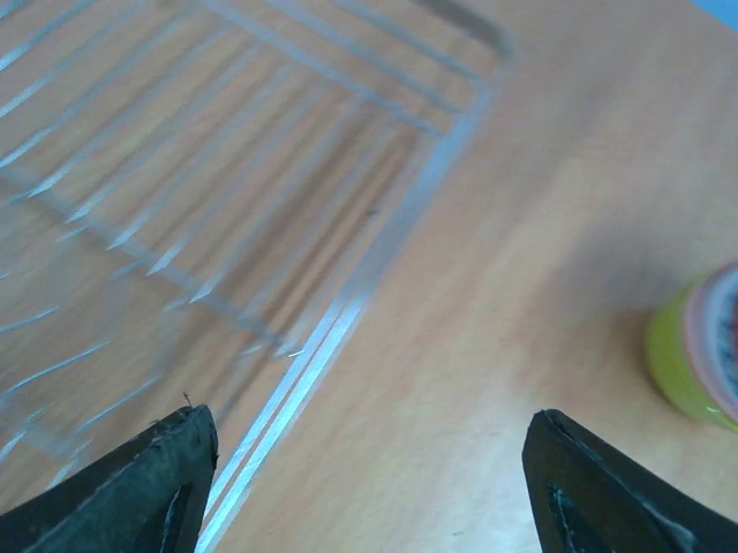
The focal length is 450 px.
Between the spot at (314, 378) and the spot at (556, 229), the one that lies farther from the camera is the spot at (556, 229).
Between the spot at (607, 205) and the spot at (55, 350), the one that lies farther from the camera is the spot at (607, 205).
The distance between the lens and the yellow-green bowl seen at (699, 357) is 27.2cm.
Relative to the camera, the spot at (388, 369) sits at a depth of 30.0cm.
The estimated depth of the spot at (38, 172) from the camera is 30.6cm.
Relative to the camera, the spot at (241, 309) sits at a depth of 29.7cm.
